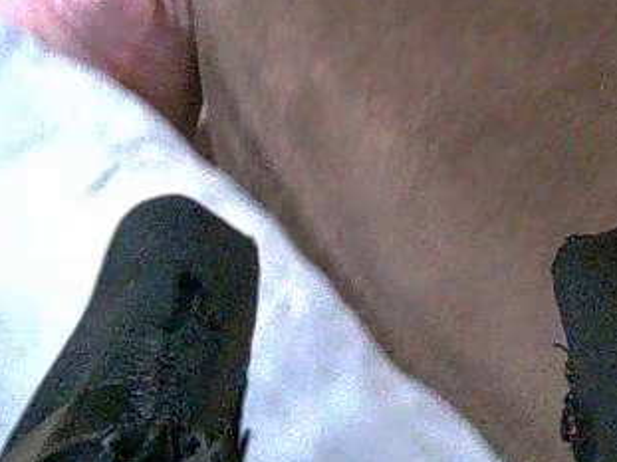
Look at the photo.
Operator: distance from camera to the point at (415, 240)?
A) 23 cm
B) 15 cm
Robot: A) 23 cm
Operator: Does the point at (612, 284) or the point at (504, 70) sit farther from the camera?
A) the point at (612, 284)
B) the point at (504, 70)
Robot: B) the point at (504, 70)
Operator: Which sits further from the lens, the point at (439, 52) or the point at (254, 268)?
A) the point at (439, 52)
B) the point at (254, 268)
Robot: A) the point at (439, 52)
Operator: From the camera's point of view, which is nearer: the point at (70, 177) or the point at (314, 346)?
A) the point at (314, 346)
B) the point at (70, 177)
Robot: A) the point at (314, 346)
